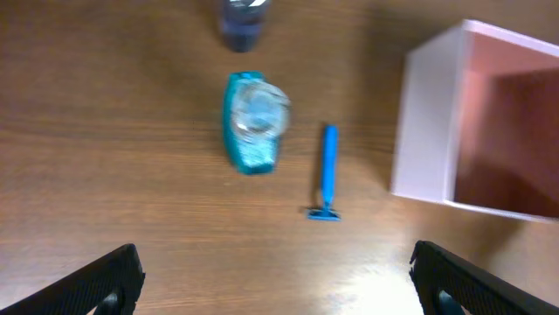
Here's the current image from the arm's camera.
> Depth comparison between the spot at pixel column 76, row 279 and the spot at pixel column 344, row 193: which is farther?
spot at pixel column 344, row 193
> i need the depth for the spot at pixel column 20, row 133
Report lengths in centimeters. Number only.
28.3
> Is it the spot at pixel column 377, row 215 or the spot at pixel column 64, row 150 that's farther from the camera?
spot at pixel column 377, row 215
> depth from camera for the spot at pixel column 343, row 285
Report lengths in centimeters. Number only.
34.8
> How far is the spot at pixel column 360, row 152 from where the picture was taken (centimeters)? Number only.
35.9
